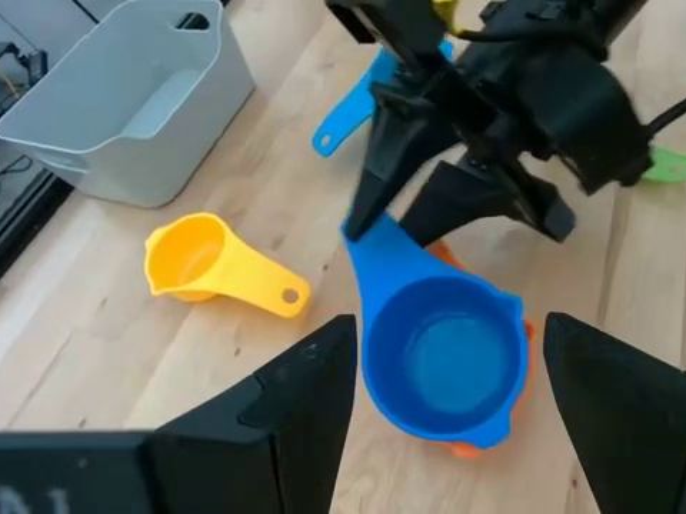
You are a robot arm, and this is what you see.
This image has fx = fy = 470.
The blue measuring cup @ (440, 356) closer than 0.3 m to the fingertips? Yep
